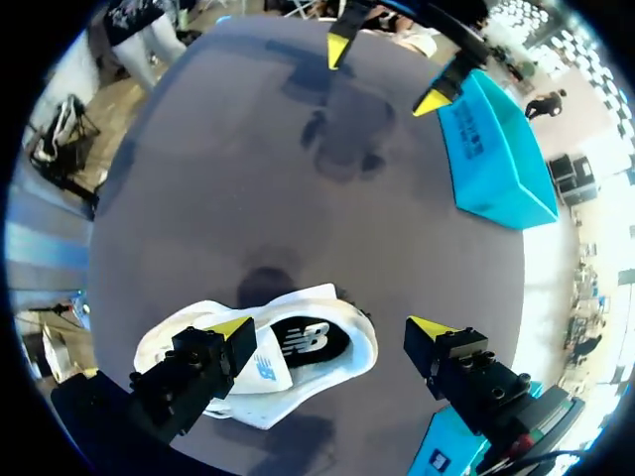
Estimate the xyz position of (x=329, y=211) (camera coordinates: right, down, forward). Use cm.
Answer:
(-0.2, -4.2, 27.2)

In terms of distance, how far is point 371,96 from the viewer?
0.329 metres

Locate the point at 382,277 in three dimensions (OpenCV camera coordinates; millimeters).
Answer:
(70, 46, 278)

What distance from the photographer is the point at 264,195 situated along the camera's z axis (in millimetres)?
253

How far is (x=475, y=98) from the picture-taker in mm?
254

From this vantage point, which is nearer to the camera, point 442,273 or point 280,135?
point 280,135

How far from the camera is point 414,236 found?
301 mm

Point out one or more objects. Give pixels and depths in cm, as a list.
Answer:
- shoe (303, 343): 19.7 cm

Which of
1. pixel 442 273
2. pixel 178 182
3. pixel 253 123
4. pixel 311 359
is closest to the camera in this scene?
pixel 311 359

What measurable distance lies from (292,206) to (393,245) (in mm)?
150

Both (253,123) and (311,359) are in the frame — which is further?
(253,123)

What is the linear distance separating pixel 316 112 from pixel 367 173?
134mm

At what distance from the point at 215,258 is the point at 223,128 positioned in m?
0.194

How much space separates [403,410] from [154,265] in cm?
44.4

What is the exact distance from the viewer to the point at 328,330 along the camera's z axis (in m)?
0.204

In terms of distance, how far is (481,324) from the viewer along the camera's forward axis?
323mm

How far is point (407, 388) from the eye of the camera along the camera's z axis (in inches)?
10.46

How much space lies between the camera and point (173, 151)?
224 mm
